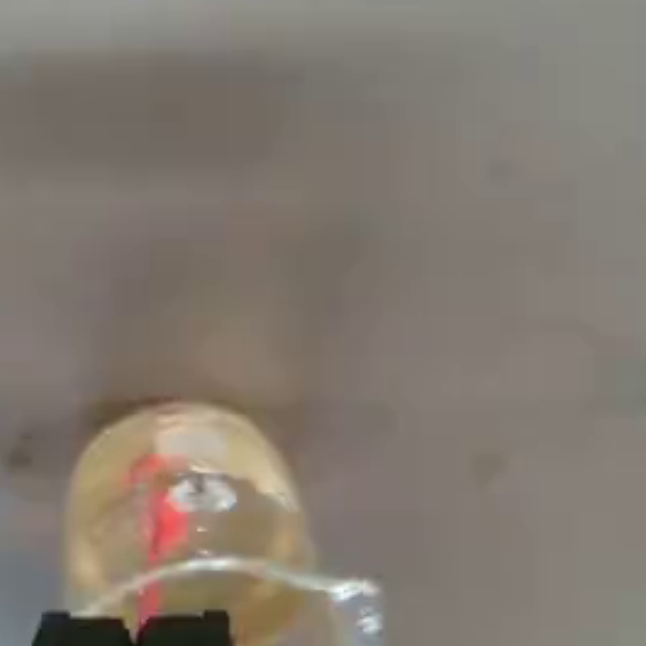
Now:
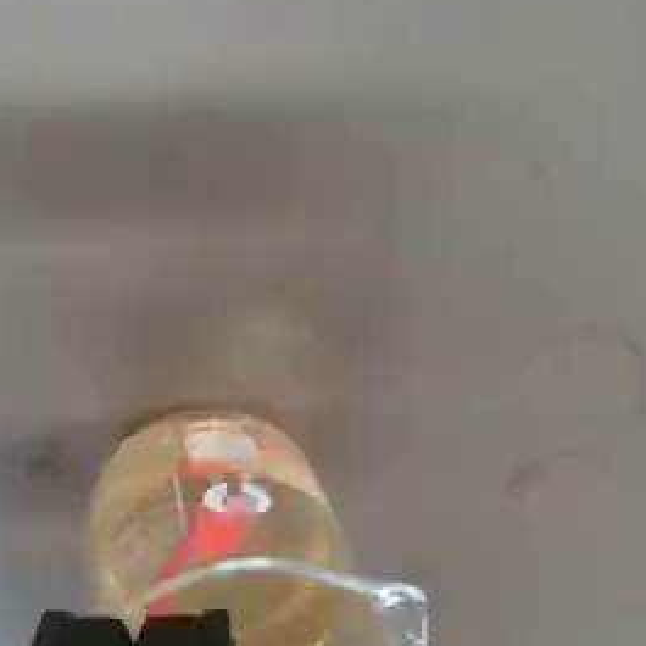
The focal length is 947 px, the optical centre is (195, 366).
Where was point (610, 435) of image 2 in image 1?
[575, 425]
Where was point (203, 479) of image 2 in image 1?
[171, 475]
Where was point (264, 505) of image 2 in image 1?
[229, 503]
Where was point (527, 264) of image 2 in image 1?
[493, 259]
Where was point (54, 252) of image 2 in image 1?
[26, 250]
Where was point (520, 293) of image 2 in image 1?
[486, 288]
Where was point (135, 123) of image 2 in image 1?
[104, 123]
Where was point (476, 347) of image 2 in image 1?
[443, 340]
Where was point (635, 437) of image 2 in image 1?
[599, 427]
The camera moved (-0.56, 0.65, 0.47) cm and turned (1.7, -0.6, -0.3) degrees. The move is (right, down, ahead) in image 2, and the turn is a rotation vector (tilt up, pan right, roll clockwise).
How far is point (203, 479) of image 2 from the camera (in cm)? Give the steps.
Match in image 1: (171, 475)
Lens distortion: small
Corrected for the turn = (171, 475) rotated by (-1.7, 0.6, 0.3) degrees = (180, 503)
Disparity in y = 503 - 479 = 24 px
Pixels from centre = 503 - 366 = 137 px
Depth = (focal length * move down - pixels from centre * move ahead) / disparity = (947 * 0.65 - 137 * 0.47) / 24 = (615.55 - 64.39) / 24 = 551.16 / 24 = 23.0 cm
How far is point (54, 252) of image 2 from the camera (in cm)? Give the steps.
Match in image 1: (26, 250)
Lens distortion: small
Corrected for the turn = (26, 250) rotated by (-1.7, 0.6, 0.3) degrees = (37, 278)
Disparity in y = 278 - 252 = 26 px
Pixels from centre = 278 - 366 = -88 px
Depth = (focal length * move down - pixels from centre * move ahead) / disparity = (947 * 0.65 - (-88) * 0.47) / 26 = (615.55 - (-41.36)) / 26 = 656.91 / 26 = 25.3 cm
